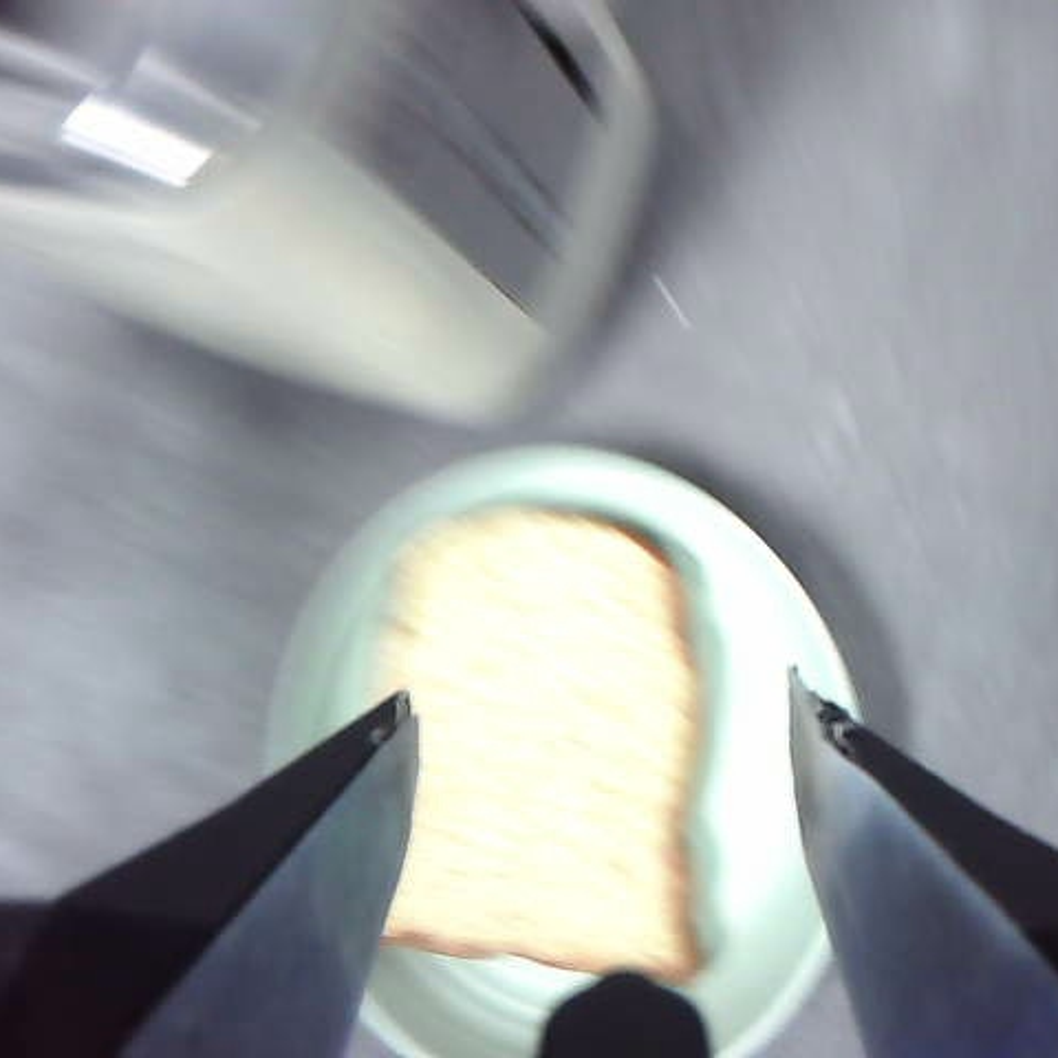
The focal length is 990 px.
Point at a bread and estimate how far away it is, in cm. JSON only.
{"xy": [534, 640], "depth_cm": 32.3}
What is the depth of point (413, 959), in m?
0.33
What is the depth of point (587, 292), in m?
0.34
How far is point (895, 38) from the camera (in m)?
0.34
